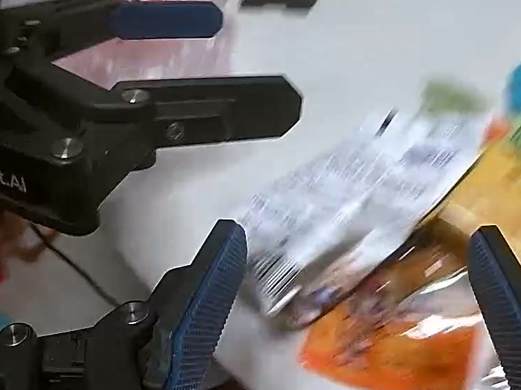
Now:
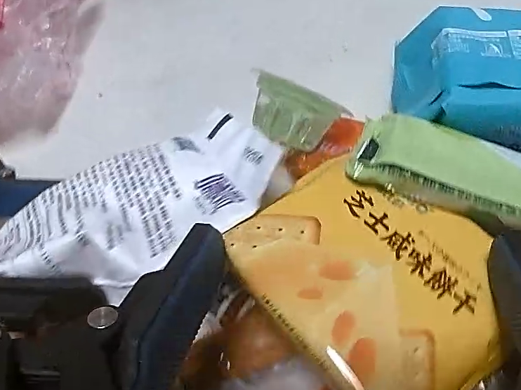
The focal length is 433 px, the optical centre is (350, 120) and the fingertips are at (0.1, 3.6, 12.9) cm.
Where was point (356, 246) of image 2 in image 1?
out of view
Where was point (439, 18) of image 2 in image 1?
out of view
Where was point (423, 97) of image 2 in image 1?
out of view
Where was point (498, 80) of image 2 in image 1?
out of view
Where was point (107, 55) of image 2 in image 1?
[256, 60]
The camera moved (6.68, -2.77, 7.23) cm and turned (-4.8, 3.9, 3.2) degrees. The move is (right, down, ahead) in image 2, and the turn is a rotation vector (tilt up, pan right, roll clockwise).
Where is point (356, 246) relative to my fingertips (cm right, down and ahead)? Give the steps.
Match in image 1: out of view, so can't triangulate
Depth by eye ≈ 12.2 cm
Right of the camera = (x − centre x) × depth ÷ focal length = (356 − 350) × 12.2 ÷ 433 = 0.2 cm
Down from the camera = (y − centre y) × depth ÷ focal length = (246 − 120) × 12.2 ÷ 433 = 3.6 cm
From the fingertips = (right, down, depth) − fingertips = (0.2, 3.6, 12.2) − (0.1, 3.6, 12.9) = (0.1, 0.0, -0.7) cm
Is that point where the fingertips would close? yes
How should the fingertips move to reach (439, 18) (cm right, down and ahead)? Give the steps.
Match in image 1: out of view, so can't triangulate
Depth by eye ≈ 18.7 cm
Right of the camera ≈ 4.0 cm
Down from the camera ≈ -4.6 cm
From the fingertips = (right, down, depth) − fingertips = (4.0, -4.6, 18.7) − (0.1, 3.6, 12.9) = (3.9, -8.2, 5.8) cm
Is that point where the fingertips would close? no
